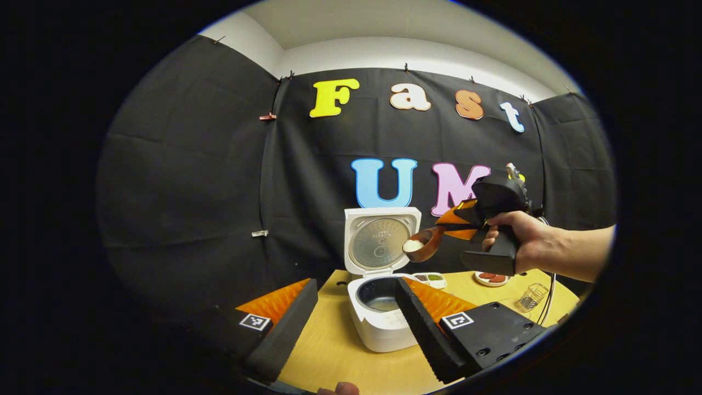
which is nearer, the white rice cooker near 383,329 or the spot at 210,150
the white rice cooker near 383,329
